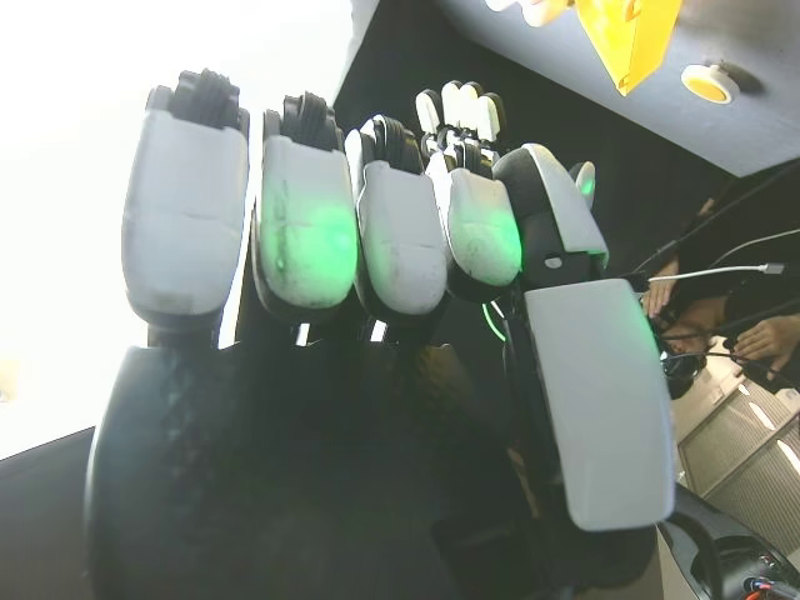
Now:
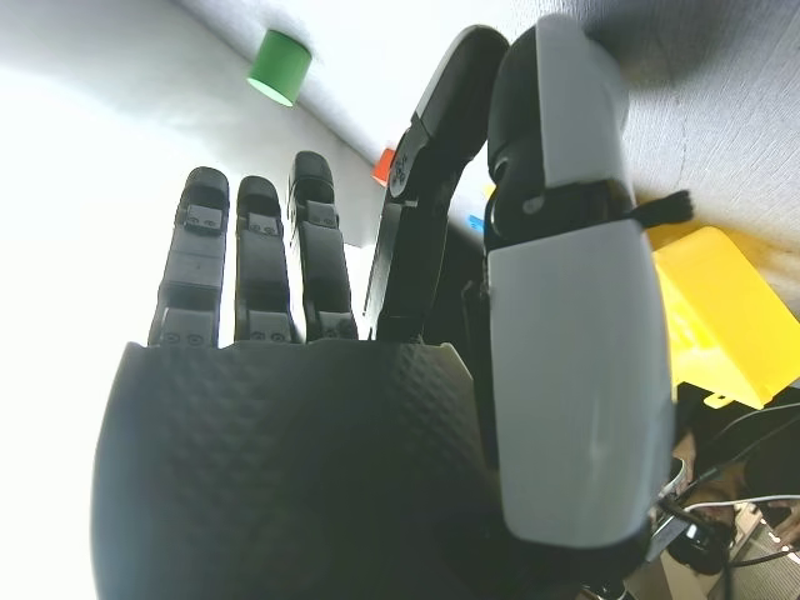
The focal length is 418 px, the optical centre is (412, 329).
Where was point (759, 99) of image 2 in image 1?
out of view
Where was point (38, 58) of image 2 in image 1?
out of view
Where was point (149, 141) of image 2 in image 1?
out of view
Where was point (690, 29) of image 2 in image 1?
out of view
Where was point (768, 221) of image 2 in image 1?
out of view
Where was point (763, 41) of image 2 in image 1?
out of view
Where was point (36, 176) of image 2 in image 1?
out of view
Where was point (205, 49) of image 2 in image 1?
out of view
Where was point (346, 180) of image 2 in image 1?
out of view
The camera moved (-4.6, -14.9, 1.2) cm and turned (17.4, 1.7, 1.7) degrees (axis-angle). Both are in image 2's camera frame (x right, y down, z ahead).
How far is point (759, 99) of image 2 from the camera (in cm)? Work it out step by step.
Same point in image 1: out of view, so can't triangulate
Estimated depth ≈ 13.6 cm
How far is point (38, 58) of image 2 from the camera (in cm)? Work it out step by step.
Same point in image 1: out of view, so can't triangulate
Estimated depth ≈ 28.2 cm
